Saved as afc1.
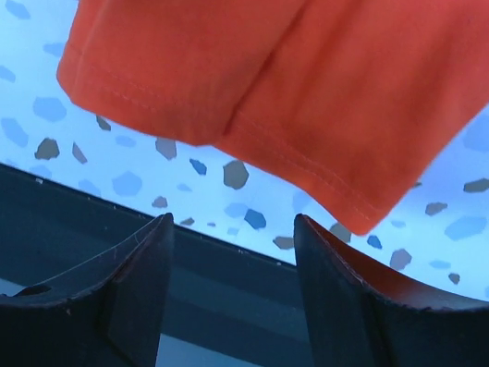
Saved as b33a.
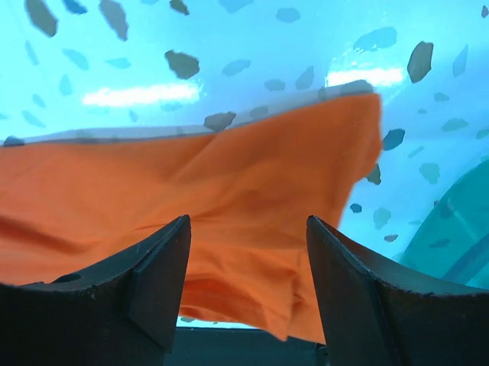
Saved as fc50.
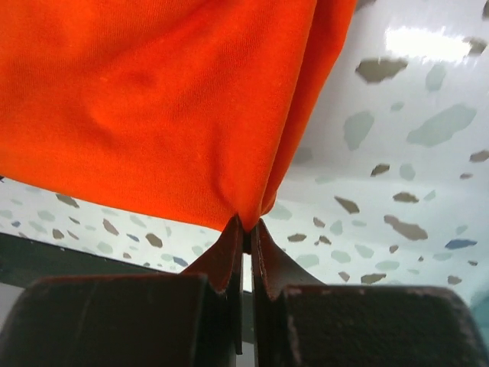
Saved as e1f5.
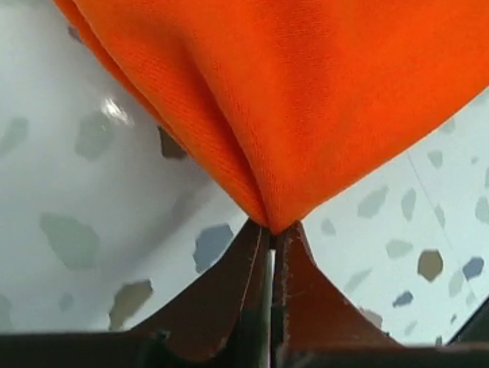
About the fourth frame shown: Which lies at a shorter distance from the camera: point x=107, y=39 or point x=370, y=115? Going with point x=107, y=39.
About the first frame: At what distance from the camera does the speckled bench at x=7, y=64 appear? About 0.180 meters from the camera.
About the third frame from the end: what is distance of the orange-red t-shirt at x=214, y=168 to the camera 0.197 meters or so.
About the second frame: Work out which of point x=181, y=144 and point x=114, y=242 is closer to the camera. It looks like point x=181, y=144 is nearer.
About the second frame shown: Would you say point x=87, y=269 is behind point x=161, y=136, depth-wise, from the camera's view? no
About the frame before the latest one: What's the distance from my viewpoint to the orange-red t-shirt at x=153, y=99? Estimated at 0.129 meters.
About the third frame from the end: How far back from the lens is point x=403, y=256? The depth is 0.241 meters.
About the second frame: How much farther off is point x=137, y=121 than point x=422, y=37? The gap is 0.040 meters.
